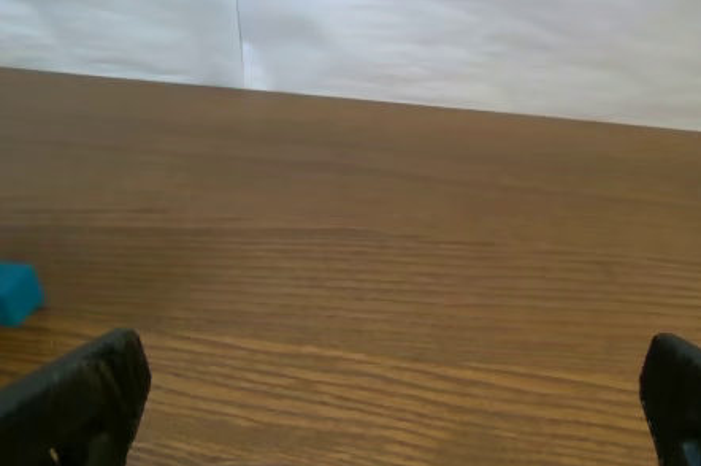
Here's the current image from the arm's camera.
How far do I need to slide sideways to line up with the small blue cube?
22.8 centimeters left
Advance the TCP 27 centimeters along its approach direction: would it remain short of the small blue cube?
no
